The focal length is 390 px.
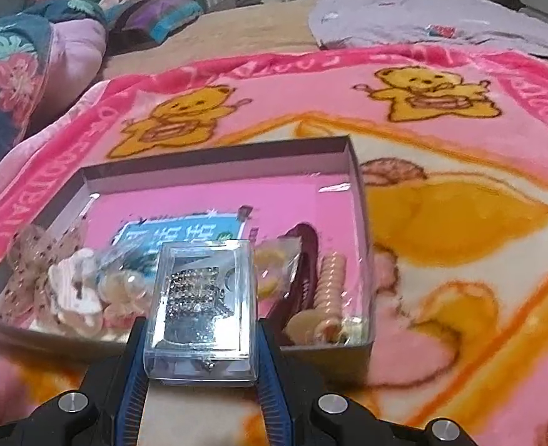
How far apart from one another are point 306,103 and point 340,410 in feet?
1.611

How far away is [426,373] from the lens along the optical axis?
0.200 meters

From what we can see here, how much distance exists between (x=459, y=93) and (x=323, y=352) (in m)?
0.461

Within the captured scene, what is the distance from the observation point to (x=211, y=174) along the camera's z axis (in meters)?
0.387

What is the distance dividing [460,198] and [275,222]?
168 mm

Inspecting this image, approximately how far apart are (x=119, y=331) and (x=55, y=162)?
0.381 m

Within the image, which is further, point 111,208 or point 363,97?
point 363,97

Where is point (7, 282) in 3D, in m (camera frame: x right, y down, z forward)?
(-0.232, 0.053, 0.277)

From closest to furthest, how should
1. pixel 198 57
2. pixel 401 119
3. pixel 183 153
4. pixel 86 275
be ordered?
pixel 86 275, pixel 183 153, pixel 401 119, pixel 198 57

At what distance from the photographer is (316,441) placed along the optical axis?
0.226 feet

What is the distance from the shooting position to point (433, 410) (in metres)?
0.181

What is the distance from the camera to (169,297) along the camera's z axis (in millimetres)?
113

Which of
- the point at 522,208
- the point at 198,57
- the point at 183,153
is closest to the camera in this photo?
the point at 522,208

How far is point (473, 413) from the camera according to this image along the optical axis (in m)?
0.172

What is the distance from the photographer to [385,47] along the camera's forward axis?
629mm

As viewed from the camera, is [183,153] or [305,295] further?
[183,153]

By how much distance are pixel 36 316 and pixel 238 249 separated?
23.5 cm

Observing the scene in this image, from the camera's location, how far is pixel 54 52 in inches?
23.22

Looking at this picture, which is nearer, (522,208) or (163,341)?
(163,341)

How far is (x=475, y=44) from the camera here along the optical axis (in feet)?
2.137

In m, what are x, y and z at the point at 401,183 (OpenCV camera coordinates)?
(0.120, -0.037, 0.344)

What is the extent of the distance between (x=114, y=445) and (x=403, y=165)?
359 millimetres

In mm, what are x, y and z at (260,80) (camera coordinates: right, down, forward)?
(-16, -240, 619)
